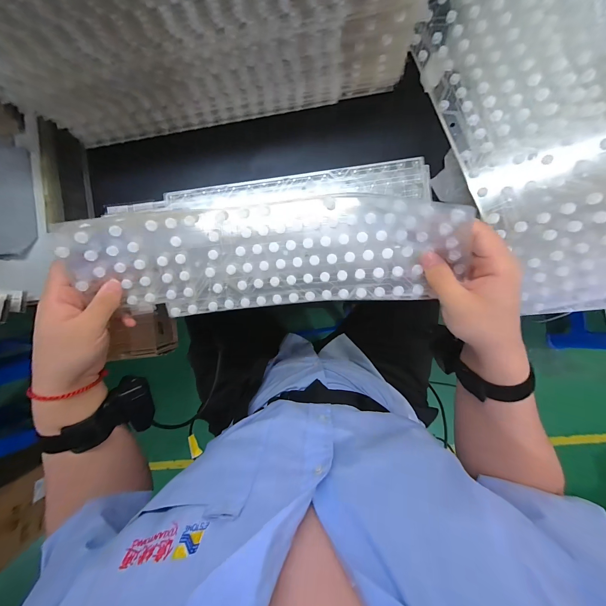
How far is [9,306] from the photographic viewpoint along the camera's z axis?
326 millimetres

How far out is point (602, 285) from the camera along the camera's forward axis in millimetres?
279

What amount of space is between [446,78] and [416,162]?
10.2 cm

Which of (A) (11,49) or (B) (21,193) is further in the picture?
(B) (21,193)

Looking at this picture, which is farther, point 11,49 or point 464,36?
point 464,36

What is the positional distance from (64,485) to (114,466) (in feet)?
0.153

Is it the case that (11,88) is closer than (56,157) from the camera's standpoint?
Yes

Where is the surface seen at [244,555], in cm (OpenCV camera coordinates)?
(-3.3, 14.4, 15.5)

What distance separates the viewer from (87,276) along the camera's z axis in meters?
0.281

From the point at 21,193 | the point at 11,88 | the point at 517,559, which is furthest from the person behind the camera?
the point at 21,193

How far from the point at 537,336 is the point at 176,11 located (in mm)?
1671

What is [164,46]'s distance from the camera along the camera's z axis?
239mm

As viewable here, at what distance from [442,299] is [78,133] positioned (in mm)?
459

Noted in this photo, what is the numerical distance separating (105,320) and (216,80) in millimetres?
282

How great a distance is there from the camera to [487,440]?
31.0 cm

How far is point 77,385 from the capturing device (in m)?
0.290

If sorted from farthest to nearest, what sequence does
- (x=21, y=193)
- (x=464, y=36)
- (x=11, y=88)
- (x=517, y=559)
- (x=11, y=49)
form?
(x=21, y=193)
(x=464, y=36)
(x=11, y=88)
(x=11, y=49)
(x=517, y=559)

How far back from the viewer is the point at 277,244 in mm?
299

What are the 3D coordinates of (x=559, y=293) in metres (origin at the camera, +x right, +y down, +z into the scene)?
(0.282, -0.011, 0.299)

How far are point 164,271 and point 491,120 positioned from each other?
0.396 metres

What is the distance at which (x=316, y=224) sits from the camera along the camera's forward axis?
286 mm

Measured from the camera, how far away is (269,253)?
301 millimetres

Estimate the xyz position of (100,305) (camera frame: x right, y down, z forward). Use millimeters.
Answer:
(-209, 3, 281)
